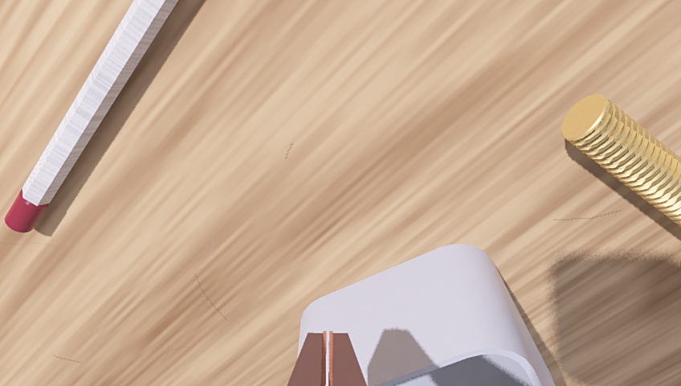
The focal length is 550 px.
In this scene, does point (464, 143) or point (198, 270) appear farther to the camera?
point (198, 270)

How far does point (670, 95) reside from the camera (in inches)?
6.74

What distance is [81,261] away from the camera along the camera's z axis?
206mm

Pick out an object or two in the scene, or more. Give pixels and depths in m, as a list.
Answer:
- pencil [88, 110]: 0.165 m

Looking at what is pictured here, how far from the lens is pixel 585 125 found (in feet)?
0.508

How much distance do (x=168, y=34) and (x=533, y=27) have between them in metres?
0.107

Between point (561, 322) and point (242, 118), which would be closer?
point (242, 118)

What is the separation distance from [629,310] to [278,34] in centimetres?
17.0

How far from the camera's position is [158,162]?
7.25 inches

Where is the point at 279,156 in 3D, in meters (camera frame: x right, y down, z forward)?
(-0.020, -0.012, 0.183)

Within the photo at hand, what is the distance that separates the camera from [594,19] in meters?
0.160

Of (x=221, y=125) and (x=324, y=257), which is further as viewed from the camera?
(x=324, y=257)

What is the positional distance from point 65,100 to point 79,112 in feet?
0.040

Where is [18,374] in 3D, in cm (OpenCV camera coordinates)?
(-13.8, 7.8, 23.7)

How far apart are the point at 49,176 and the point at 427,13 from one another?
12.8cm

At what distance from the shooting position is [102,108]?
0.167 metres

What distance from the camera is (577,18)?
16.0cm

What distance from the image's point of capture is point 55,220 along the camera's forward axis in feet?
0.644
